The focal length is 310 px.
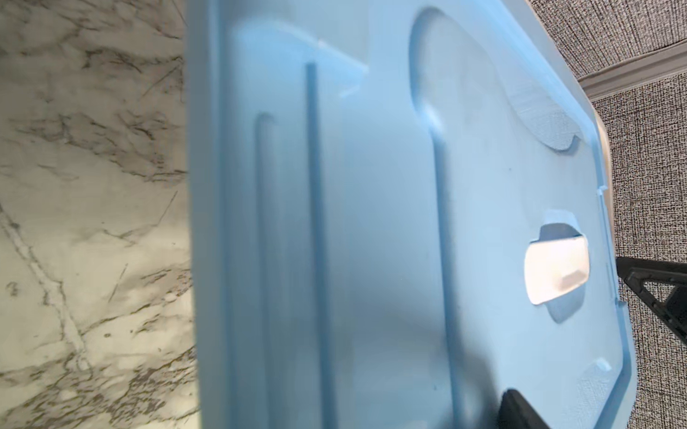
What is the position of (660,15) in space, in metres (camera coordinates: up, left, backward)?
(0.278, -0.467, -0.398)

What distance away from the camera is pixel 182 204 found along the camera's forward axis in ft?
0.716

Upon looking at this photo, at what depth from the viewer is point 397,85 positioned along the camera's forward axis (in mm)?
74

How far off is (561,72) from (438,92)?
11.0 cm

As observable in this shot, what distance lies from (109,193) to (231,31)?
181 millimetres

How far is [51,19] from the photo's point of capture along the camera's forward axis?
19.8cm

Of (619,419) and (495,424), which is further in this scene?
(619,419)

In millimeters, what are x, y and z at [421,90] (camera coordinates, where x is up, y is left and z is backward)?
(30, -21, -79)

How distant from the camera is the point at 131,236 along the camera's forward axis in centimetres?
20.1

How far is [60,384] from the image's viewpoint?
0.586 ft

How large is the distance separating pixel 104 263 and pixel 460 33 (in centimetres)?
20.7

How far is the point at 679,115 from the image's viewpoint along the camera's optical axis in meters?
0.468

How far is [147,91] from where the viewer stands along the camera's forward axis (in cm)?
21.6

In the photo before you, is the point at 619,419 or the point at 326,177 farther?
the point at 619,419

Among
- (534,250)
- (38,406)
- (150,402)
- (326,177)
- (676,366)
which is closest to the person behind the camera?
(326,177)

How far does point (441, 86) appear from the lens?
8.4 centimetres

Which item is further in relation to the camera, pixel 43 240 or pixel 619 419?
pixel 43 240

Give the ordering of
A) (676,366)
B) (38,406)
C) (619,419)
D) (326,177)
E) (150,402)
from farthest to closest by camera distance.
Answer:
(676,366) → (150,402) → (38,406) → (619,419) → (326,177)

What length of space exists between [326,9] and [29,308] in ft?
0.658

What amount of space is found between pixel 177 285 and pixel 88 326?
42mm

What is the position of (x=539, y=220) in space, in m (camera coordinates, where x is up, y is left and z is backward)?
(-0.002, -0.080, -0.115)

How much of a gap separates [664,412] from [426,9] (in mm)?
791

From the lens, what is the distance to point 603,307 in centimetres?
15.3
